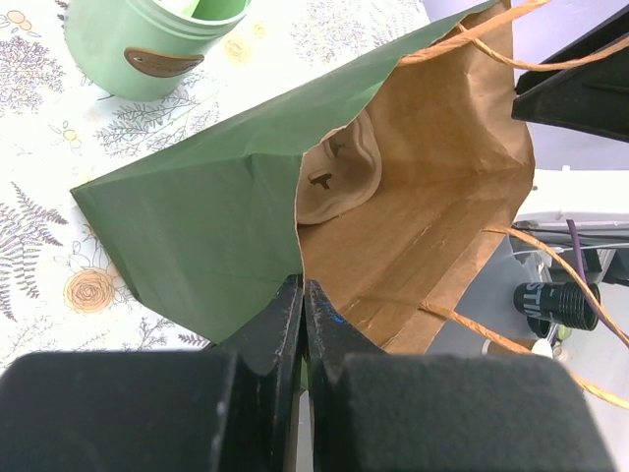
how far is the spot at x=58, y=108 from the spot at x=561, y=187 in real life Approx. 20.0 inches
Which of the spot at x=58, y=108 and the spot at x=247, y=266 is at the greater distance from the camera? The spot at x=58, y=108
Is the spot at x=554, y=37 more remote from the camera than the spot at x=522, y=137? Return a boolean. True
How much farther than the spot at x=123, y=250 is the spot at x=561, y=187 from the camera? Approx. 5.3 inches
